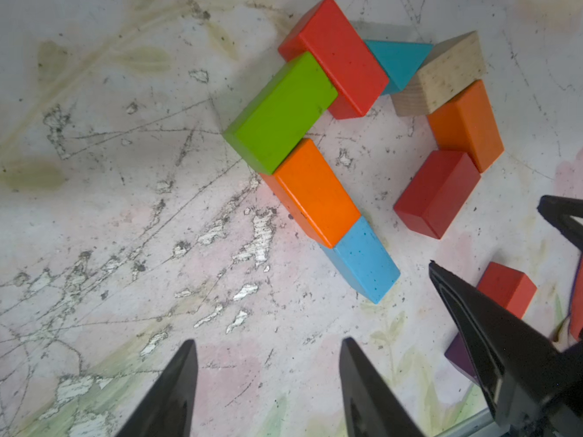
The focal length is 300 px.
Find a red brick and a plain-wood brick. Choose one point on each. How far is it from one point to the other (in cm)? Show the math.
Red brick: pixel (337, 54), depth ≈ 16.5 cm
Plain-wood brick: pixel (441, 72), depth ≈ 19.5 cm
Offset across the image ≈ 7.6 cm
Depth offset = 19.5 − 16.5 = 3.0 cm
Total distance = √(offset across the image² + depth offset²) = √(7.6² + 3.0²) = 8.2 cm
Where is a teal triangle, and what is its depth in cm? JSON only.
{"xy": [399, 61], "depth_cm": 18.1}
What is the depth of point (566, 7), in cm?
28.1
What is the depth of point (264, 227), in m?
0.195
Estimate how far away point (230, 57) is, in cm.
17.3
